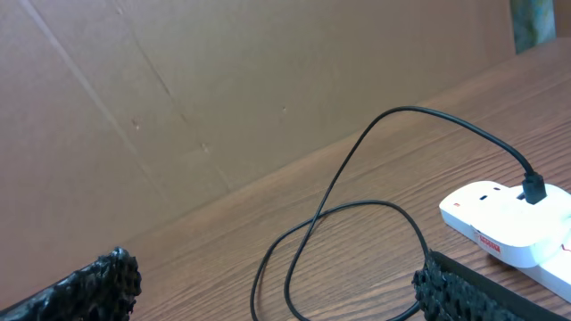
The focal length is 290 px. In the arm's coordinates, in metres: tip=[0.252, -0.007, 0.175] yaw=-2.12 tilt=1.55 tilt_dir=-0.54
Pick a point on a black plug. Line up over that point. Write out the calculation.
Black plug: pixel (533, 184)
Where the gripper would land: below the picture
Offset right in the picture ≈ 0.155 m
Offset up in the picture ≈ 0.122 m
Picture right, in the arm's axes = (cos(yaw), sin(yaw)) = (cos(-2.12), sin(-2.12)) = (-0.522, -0.853)
Picture up, in the arm's axes = (-sin(yaw), cos(yaw)) = (0.853, -0.522)
Move = offset right * picture right + offset up * picture up = 0.155 * (-0.522, -0.853) + 0.122 * (0.853, -0.522) = (0.023, -0.196) m
Target = tip + move = (0.252, -0.007) + (0.023, -0.196) = (0.275, -0.203) m
Distance to move = sqrt(0.023^2 + (-0.196)^2) = 0.197 m
Lined up to begin with (within 0.02 m)? 0.197 >= 0.02, so no
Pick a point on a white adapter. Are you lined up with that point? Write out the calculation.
White adapter: pixel (520, 230)
Where the gripper would land: below the picture
Offset right in the picture ≈ 0.129 m
Offset up in the picture ≈ 0.101 m
Picture right, in the arm's axes = (cos(yaw), sin(yaw)) = (cos(-2.12), sin(-2.12)) = (-0.522, -0.853)
Picture up, in the arm's axes = (-sin(yaw), cos(yaw)) = (0.853, -0.522)
Move = offset right * picture right + offset up * picture up = 0.129 * (-0.522, -0.853) + 0.101 * (0.853, -0.522) = (0.019, -0.163) m
Target = tip + move = (0.252, -0.007) + (0.019, -0.163) = (0.271, -0.170) m
Distance to move = sqrt(0.019^2 + (-0.163)^2) = 0.164 m
Lined up (within 0.02 m)? 0.164 >= 0.02, so no
